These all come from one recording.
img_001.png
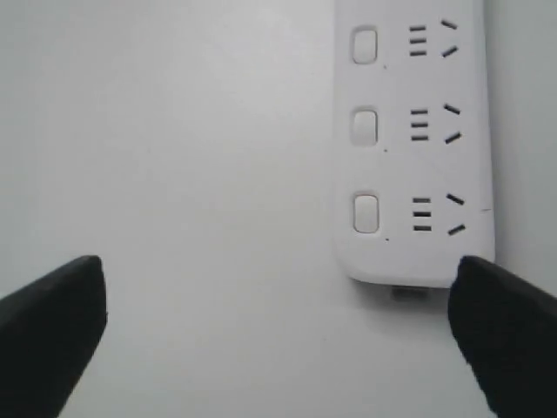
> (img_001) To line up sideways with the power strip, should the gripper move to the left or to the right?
right
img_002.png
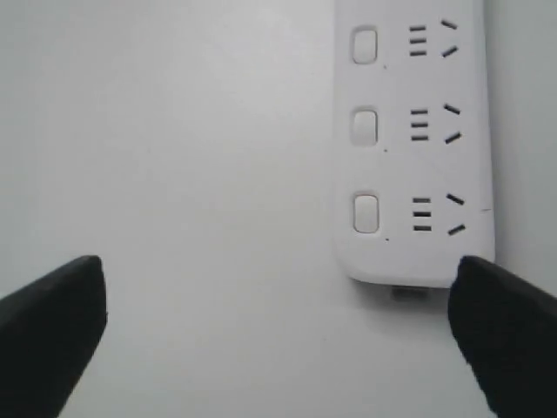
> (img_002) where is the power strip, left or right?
right
